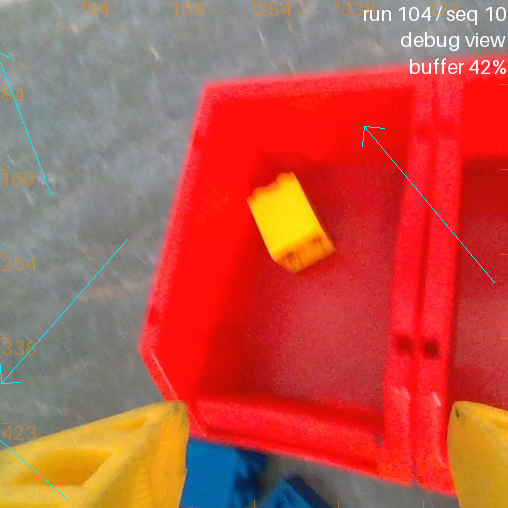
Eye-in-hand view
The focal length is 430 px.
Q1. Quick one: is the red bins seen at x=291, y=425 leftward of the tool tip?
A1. Yep

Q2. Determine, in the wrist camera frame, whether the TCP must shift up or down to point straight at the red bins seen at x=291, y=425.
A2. Down

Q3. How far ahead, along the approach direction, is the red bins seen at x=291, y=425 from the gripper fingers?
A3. 76 mm

